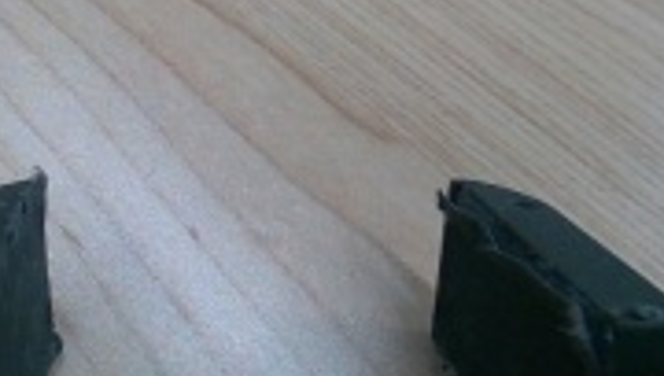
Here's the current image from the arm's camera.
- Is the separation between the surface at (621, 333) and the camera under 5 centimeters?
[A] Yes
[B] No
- B
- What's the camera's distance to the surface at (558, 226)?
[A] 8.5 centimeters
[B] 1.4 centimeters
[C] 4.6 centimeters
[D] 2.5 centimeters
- A
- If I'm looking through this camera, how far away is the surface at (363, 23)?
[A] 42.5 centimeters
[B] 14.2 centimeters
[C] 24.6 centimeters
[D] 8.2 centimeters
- B
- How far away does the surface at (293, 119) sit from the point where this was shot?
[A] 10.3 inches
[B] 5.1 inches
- B
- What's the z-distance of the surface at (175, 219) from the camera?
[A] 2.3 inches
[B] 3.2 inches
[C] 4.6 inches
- C
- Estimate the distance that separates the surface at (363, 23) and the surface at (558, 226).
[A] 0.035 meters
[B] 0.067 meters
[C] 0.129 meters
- B
